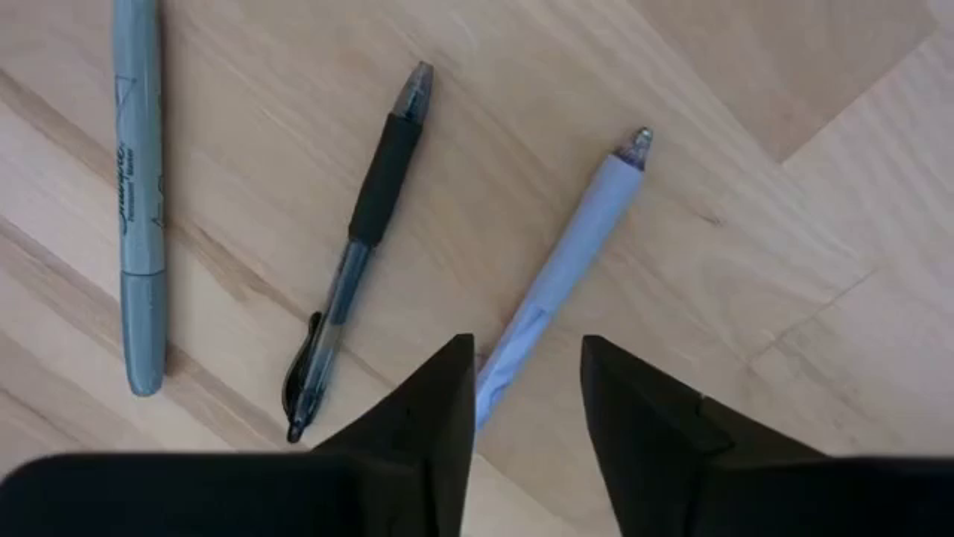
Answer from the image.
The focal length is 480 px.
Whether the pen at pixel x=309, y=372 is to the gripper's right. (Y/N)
N.
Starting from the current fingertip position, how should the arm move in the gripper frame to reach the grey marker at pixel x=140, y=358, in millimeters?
Left: 133 millimeters, down: 34 millimeters, forward: 54 millimeters.
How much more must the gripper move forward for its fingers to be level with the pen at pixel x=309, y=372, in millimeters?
52 millimeters.
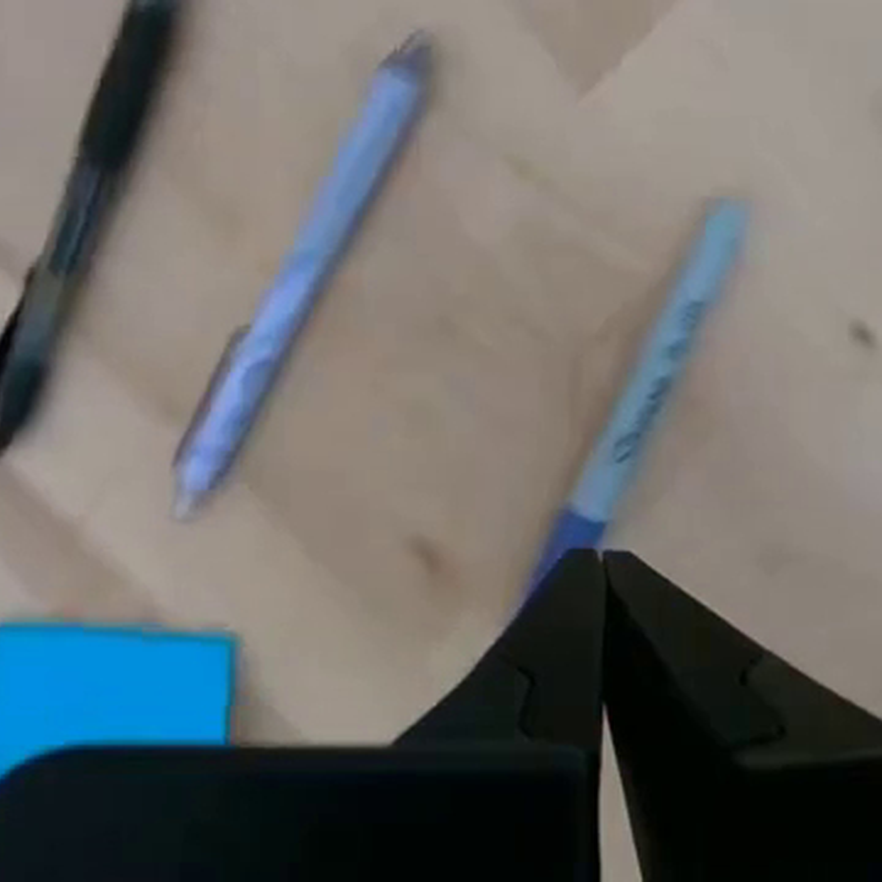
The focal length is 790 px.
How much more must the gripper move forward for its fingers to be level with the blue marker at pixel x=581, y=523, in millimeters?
93 millimeters.
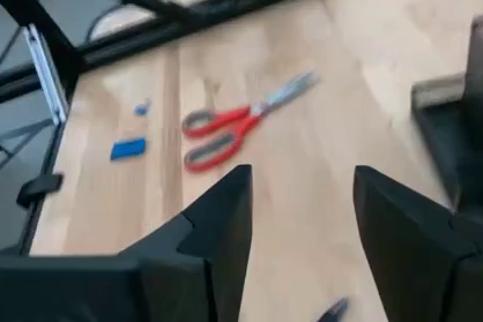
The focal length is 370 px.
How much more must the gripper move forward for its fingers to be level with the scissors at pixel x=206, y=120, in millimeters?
341 millimeters.
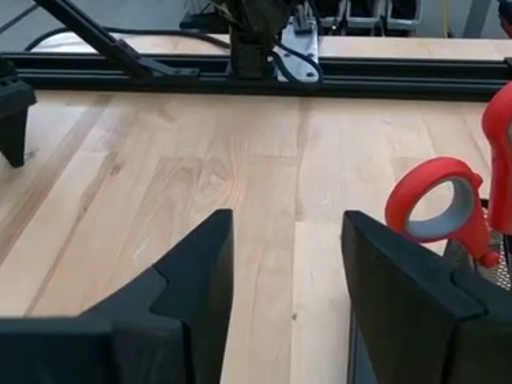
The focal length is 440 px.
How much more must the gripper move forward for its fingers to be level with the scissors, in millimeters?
68 millimeters.
